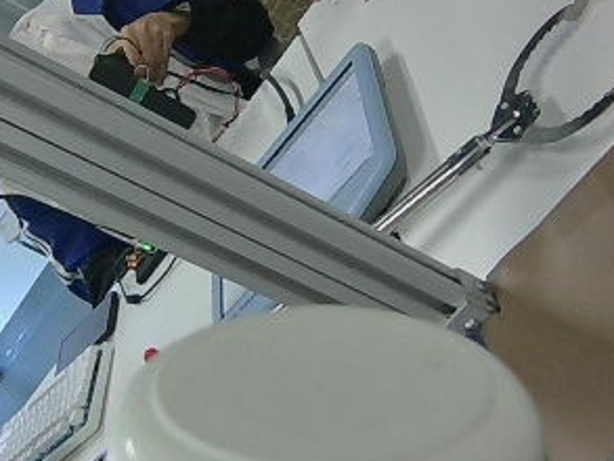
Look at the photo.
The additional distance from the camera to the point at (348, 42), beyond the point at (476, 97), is 25.0cm.
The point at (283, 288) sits 56.5cm from the camera.
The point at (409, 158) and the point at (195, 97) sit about 49.5cm from each other.
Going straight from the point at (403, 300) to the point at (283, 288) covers 7.5cm.
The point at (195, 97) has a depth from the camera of 132.1cm.
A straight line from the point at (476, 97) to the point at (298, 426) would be 76.9cm long.
